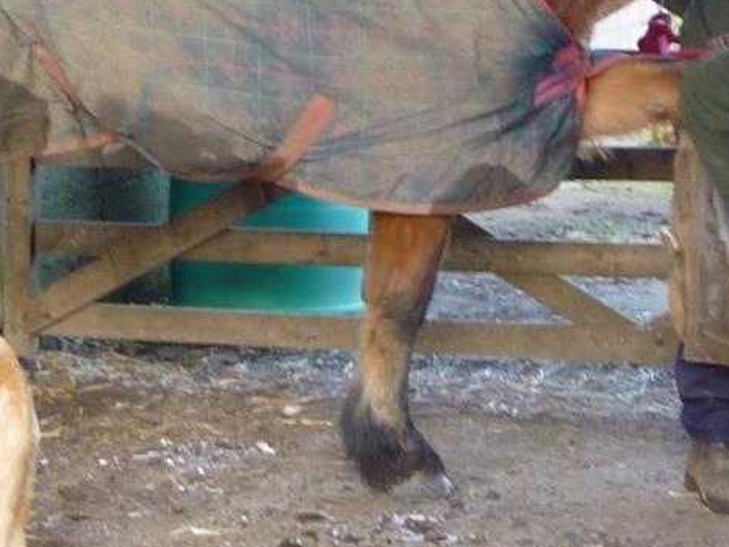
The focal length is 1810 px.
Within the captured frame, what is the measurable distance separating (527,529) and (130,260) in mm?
1627

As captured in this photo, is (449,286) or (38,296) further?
(449,286)

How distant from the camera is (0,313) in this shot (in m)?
5.57

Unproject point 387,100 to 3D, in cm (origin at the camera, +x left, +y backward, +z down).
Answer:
(-5, -411, -39)

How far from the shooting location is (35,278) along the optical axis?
5612mm

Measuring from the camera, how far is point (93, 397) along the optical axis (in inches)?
213

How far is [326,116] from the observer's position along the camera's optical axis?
4.14 meters

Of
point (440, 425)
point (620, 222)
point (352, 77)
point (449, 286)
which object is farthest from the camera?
point (620, 222)

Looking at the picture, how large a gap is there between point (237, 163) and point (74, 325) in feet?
4.75

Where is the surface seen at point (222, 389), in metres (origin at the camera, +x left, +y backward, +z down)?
(0.43, -5.54, 0.36)

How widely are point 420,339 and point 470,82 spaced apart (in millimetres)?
1355

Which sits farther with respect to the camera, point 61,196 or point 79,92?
point 61,196

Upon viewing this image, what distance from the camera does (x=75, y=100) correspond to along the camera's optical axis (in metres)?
4.25

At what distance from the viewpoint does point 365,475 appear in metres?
4.53

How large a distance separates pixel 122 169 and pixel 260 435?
4.74ft

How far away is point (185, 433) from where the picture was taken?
5043mm

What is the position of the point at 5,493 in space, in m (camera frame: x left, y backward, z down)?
(0.64, -3.25, 0.39)

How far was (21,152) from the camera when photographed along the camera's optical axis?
4.31 meters

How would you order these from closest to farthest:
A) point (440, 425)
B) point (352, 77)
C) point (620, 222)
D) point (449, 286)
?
point (352, 77), point (440, 425), point (449, 286), point (620, 222)

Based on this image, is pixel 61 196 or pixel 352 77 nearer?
pixel 352 77

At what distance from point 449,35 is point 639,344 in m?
1.44

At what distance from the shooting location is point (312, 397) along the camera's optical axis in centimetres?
547

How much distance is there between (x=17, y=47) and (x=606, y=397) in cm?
229
